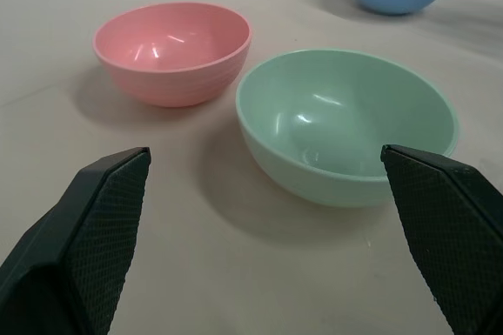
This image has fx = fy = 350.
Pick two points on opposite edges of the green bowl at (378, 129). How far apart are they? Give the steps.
Real size ≈ 12.3 cm
Opposite edges: (239, 124), (456, 133)
Size in pixels = √((456 − 239)² + (133 − 124)²) = 217 px
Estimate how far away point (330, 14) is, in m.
0.448
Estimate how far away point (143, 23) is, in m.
0.328
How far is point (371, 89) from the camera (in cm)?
26.1
